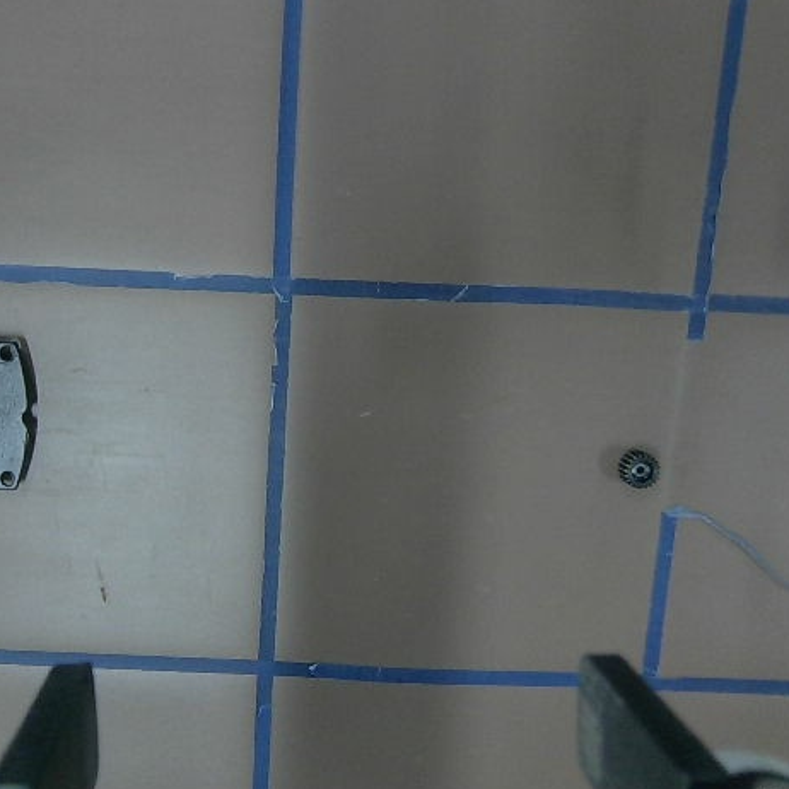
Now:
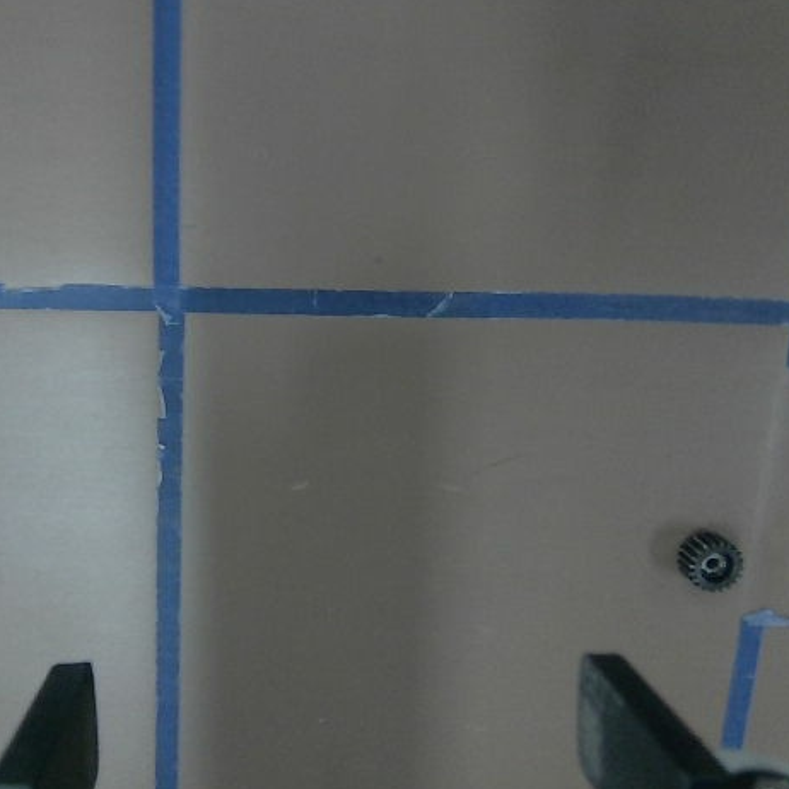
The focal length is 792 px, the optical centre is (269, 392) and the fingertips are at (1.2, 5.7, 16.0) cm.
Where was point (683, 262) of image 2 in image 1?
[618, 269]
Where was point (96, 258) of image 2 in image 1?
[235, 257]
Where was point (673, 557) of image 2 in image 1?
[615, 467]
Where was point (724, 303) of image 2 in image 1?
[644, 295]
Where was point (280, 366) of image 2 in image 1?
[354, 331]
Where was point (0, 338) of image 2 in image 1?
[169, 310]
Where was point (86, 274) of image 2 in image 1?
[228, 267]
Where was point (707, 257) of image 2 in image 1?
[633, 266]
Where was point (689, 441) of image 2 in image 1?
[623, 387]
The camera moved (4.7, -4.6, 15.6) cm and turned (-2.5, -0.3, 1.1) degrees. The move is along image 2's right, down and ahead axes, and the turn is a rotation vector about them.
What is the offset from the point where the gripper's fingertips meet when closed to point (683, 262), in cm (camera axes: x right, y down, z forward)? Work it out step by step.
In image 1: (618, 269)
Lens distortion: small
Corrected for the turn = (618, 269) rotated by (2.5, 0.3, -1.1) degrees = (623, 226)
Parallax in x = 623 − 683 = -60 px
Pixels from centre = 623 − 269 = 354 px
Depth = (focal length × move right − pixels from centre × move ahead) ÷ parallax = (792 × 4.7 − 354 × 15.6) ÷ (-60) = (3722.4 − 5522.4) ÷ (-60) = -1800 ÷ (-60) = 30.0 cm
Right of the camera = (x − centre x) × depth ÷ focal length = (683 − 269) × 30.0 ÷ 792 = 15.7 cm
Down from the camera = (y − centre y) × depth ÷ focal length = (262 − 392) × 30.0 ÷ 792 = -4.9 cm
Offset = (right, down, depth) − fingertips = (15.7, -4.9, 30.0) − (1.2, 5.7, 16.0) = (14.5, -10.6, 14.0) cm
If I closed now, would that point be between the fingertips? no
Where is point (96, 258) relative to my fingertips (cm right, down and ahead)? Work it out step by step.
In image 1: (235, 257)
Lens distortion: small
Corrected for the turn = (235, 257) rotated by (2.5, 0.3, -1.1) degrees = (236, 222)
Parallax in x = 236 − 96 = 140 px
Pixels from centre = 236 − 269 = -33 px
Depth = (focal length × move right − pixels from centre × move ahead) ÷ parallax = (792 × 4.7 − (-33) × 15.6) ÷ 140 = (3722.4 − (-514.8)) ÷ 140 = 4237.2 ÷ 140 = 30.3 cm
Right of the camera = (x − centre x) × depth ÷ focal length = (96 − 269) × 30.3 ÷ 792 = -6.6 cm
Down from the camera = (y − centre y) × depth ÷ focal length = (258 − 392) × 30.3 ÷ 792 = -5.1 cm
Offset = (right, down, depth) − fingertips = (-6.6, -5.1, 30.3) − (1.2, 5.7, 16.0) = (-7.8, -10.8, 14.3) cm
If I closed now, would that point be between the fingertips? no
